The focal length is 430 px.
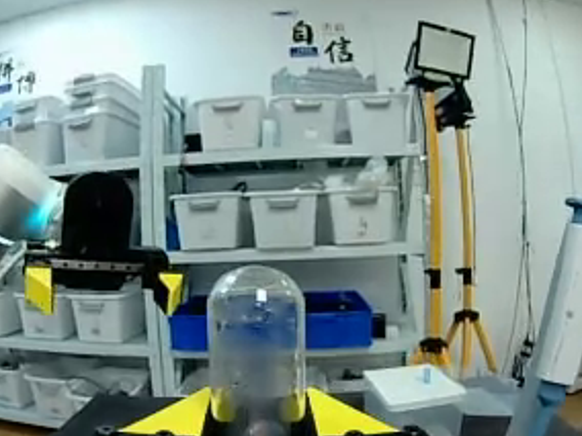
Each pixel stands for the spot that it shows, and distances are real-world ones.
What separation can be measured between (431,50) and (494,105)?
1.049 metres

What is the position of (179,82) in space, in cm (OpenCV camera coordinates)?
(-63.5, -78.7, 235.5)

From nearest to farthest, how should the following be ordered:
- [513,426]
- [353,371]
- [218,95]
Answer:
[513,426], [353,371], [218,95]

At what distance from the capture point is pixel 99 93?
1798 mm

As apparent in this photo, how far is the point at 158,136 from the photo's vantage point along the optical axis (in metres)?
1.796

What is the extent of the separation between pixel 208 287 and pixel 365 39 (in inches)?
66.62

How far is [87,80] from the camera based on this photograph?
180.7 centimetres

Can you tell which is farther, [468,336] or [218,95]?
[218,95]

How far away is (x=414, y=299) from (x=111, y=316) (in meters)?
1.511

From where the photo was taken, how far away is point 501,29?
2390mm

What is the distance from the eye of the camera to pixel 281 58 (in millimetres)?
2367

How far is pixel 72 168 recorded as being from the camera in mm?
1783

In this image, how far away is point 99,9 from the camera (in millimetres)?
2379

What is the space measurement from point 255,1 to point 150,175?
1.342 m

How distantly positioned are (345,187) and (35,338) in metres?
1.597

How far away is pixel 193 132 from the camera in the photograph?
2.246 meters

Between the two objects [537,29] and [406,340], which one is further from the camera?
[537,29]

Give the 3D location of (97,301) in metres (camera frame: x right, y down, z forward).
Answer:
(-0.859, 0.370, 1.762)

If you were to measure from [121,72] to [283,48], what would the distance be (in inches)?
38.40

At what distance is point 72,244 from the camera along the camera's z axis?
0.366 meters

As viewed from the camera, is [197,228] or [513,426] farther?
[197,228]

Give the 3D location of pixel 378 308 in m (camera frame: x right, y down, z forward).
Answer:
(0.481, 0.489, 2.304)

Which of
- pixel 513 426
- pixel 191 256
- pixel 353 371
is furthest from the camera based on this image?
pixel 353 371
